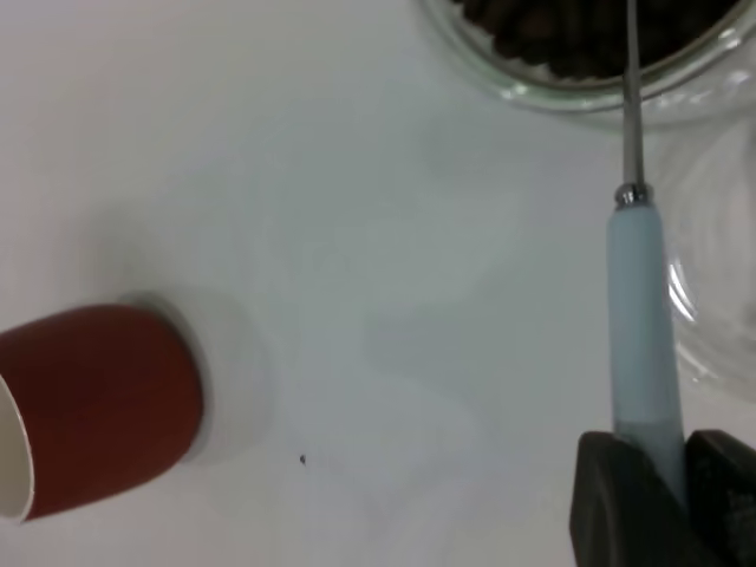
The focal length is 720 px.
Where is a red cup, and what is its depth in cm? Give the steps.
Pixel: (100, 390)
Opposite edges: (101, 306), (101, 497)
Size in pixels = 497 - 306 = 191 px
Real size ≈ 8.8 cm
Depth = focal length * real size / size in pixels = 720 * 8.8 / 191 = 33.2 cm
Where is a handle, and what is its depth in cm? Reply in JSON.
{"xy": [646, 410], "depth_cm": 11.7}
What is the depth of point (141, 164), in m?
0.352
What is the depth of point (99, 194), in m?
0.378
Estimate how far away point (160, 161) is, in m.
0.343
